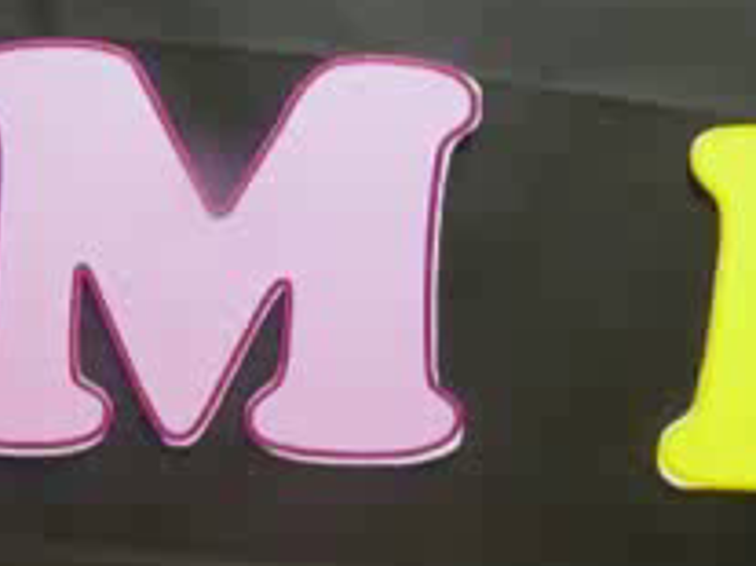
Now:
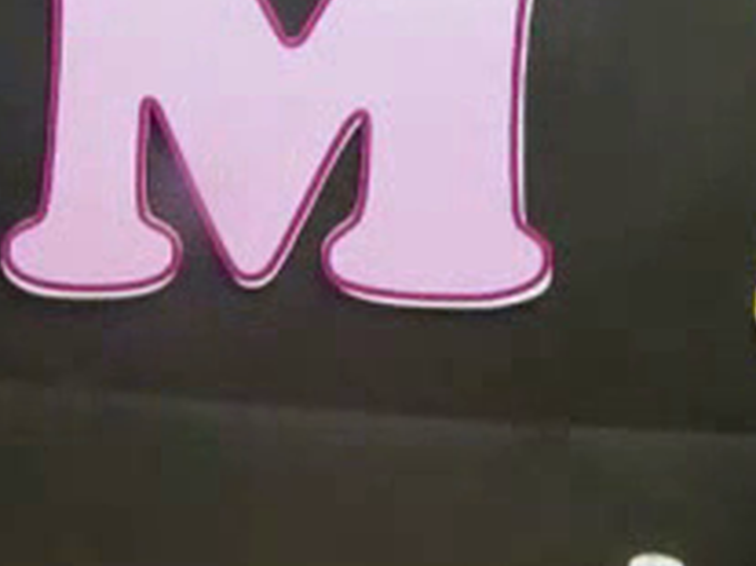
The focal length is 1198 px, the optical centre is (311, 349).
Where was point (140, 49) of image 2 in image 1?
[75, 217]
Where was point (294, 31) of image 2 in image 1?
[221, 202]
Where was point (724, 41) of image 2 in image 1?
[628, 207]
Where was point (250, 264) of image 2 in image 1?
[177, 424]
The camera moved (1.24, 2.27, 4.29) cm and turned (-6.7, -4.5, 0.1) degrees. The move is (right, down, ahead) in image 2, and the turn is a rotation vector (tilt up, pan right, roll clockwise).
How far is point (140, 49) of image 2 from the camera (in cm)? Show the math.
Same point in image 1: (75, 217)
Lens distortion: too large to triangulate
Depth ≈ 75.9 cm
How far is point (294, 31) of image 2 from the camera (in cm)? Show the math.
Same point in image 1: (221, 202)
Lens distortion: too large to triangulate
Depth ≈ 76.2 cm
